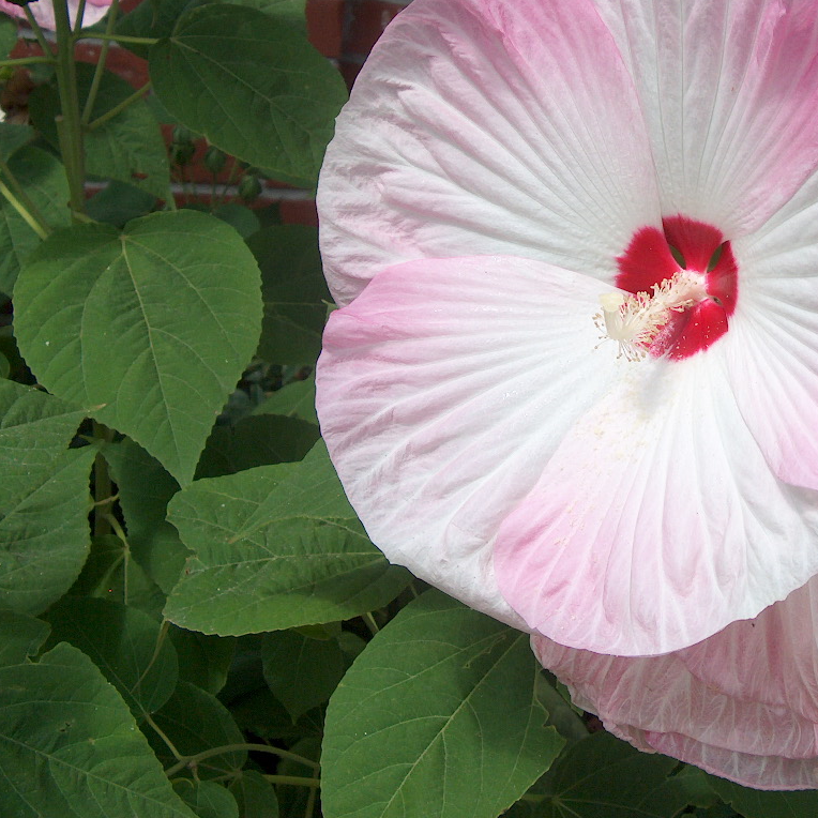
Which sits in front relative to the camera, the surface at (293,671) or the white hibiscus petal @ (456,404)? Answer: Between the white hibiscus petal @ (456,404) and the surface at (293,671), the nearer to the camera turns out to be the white hibiscus petal @ (456,404).
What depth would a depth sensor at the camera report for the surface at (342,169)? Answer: The photo places the surface at (342,169) at a depth of 51.3 centimetres.
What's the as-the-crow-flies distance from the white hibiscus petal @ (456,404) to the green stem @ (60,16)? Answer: The distance of the white hibiscus petal @ (456,404) from the green stem @ (60,16) is about 35.3 centimetres.
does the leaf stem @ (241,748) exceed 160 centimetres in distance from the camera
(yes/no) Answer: No
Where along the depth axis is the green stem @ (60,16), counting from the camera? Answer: Along the camera's viewing axis, the green stem @ (60,16) is 70.5 centimetres out.
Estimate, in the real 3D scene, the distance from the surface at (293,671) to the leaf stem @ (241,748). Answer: The estimated distance from the leaf stem @ (241,748) to the surface at (293,671) is 4.2 centimetres.
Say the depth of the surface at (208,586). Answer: In this image, the depth of the surface at (208,586) is roughly 60.5 centimetres.
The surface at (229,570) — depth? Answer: The surface at (229,570) sits 60.8 centimetres from the camera.
